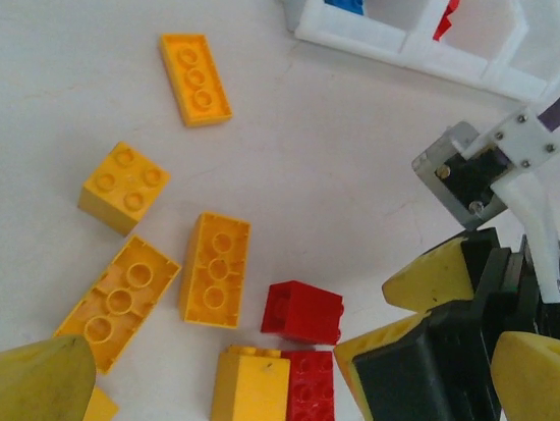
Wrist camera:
(1) Estimate the depth separation of the spot at (236, 53) relative to the spot at (99, 328).
[A] 4 in [B] 2 in
Solution: [A]
(2) The spot at (194, 104) or the spot at (133, 413): which one is nearer the camera?
[A] the spot at (194, 104) [B] the spot at (133, 413)
Solution: [B]
(3) Do you think the spot at (360, 9) or the yellow bricks seen at (215, 270) is closer to the camera?
[A] the spot at (360, 9) [B] the yellow bricks seen at (215, 270)
Solution: [B]
(4) camera to the spot at (379, 406) distance pls
[A] 3 in [B] 7 in
Solution: [B]
(5) Say the depth of the spot at (140, 255).
[A] 71 in [B] 35 in [C] 8 in [D] 17 in
Solution: [C]
